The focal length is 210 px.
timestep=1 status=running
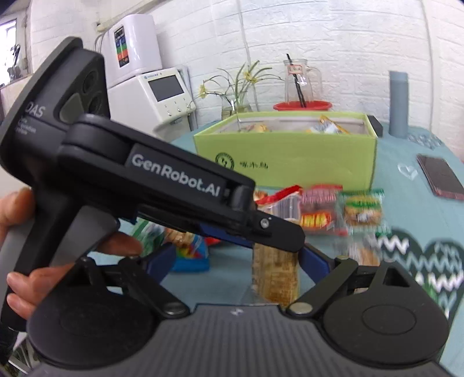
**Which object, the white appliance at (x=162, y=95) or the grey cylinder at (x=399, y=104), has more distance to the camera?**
white appliance

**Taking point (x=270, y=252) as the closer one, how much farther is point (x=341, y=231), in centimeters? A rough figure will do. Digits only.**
7

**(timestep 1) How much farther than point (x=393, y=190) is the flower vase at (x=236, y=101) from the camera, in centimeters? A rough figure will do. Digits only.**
41

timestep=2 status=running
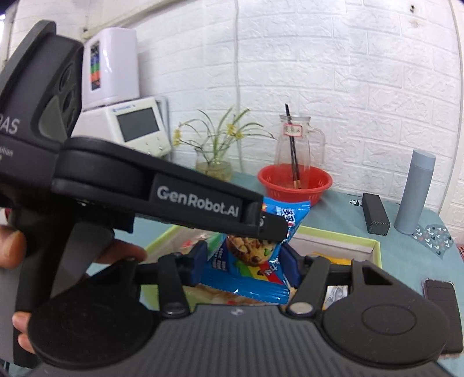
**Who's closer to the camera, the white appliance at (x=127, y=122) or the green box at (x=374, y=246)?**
green box

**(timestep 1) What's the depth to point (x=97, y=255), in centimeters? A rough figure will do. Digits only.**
26

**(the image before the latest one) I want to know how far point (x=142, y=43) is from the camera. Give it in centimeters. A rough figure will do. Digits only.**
65

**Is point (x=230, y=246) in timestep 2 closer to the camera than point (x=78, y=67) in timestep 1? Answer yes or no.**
No.

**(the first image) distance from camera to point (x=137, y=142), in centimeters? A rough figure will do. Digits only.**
7

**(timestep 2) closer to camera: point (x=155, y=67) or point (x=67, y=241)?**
point (x=67, y=241)

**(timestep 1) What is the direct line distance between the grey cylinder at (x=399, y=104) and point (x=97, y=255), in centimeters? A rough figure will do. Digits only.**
73

